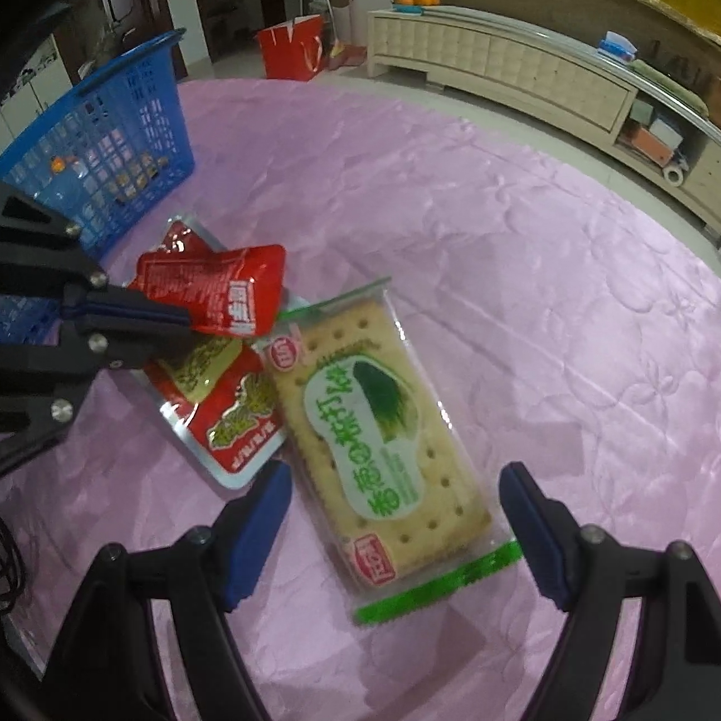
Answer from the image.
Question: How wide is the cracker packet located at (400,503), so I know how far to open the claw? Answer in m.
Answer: About 0.056 m

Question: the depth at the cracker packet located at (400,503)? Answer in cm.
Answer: About 11.2 cm

